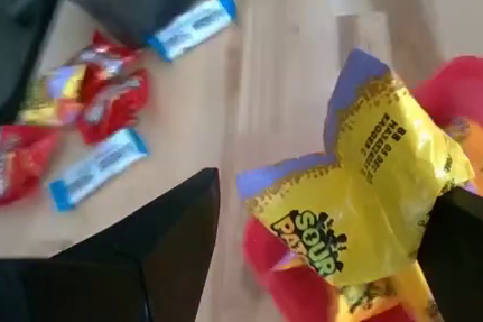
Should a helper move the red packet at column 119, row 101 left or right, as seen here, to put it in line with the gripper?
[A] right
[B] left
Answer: [A]
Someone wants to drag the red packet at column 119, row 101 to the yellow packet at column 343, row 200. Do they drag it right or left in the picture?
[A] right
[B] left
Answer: [A]
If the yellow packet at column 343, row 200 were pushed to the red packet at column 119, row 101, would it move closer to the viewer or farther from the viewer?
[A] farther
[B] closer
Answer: [A]
